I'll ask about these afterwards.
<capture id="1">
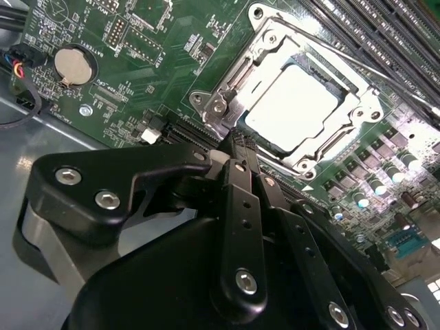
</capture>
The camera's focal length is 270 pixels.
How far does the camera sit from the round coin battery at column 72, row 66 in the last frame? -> 147 mm.
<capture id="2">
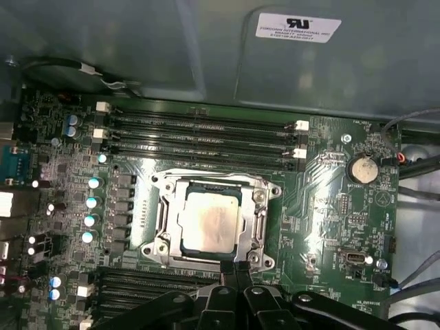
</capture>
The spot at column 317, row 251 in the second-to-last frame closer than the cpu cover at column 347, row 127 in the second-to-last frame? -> Yes.
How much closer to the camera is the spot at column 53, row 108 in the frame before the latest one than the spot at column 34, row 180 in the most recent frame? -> 35 mm.
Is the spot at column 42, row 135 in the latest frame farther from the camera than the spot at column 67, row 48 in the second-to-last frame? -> Yes.
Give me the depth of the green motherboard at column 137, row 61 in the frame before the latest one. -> 151 mm.
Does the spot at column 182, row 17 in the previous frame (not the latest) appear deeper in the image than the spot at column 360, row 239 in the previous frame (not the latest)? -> No.
